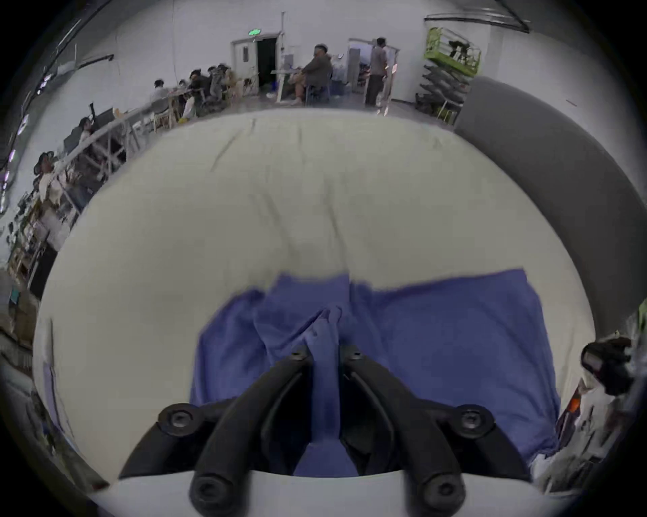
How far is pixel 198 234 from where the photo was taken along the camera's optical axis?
27.2 cm

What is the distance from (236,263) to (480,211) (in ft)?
1.802

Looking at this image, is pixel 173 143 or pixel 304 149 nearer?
pixel 304 149

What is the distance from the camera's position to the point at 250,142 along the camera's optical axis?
1.630ft

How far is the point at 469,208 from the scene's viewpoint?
1.229ft

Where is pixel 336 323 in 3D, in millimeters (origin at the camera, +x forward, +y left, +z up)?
(177, -12, -62)

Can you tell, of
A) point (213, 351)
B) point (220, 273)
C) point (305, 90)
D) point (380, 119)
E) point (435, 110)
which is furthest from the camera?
point (435, 110)

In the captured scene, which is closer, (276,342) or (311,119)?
(276,342)

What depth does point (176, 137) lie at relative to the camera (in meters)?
0.625

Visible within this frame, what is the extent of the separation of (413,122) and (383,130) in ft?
1.535

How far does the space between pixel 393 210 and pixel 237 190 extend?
0.305m

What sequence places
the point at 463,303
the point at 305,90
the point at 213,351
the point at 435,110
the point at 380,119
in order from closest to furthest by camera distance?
the point at 213,351 < the point at 463,303 < the point at 380,119 < the point at 305,90 < the point at 435,110

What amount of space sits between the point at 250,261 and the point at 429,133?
1.057 meters

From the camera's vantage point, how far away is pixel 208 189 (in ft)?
1.130

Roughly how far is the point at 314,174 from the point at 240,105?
4837 millimetres

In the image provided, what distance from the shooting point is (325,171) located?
0.396 meters

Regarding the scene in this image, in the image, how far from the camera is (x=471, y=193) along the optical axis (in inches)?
16.68

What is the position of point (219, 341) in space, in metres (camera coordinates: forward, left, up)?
(0.158, 0.101, -0.080)

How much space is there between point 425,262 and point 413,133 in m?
0.774

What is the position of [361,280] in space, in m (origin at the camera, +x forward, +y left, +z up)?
(0.244, -0.048, -0.027)

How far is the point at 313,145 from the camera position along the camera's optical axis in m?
0.482

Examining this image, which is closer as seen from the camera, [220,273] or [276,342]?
[276,342]

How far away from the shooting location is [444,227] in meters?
0.320
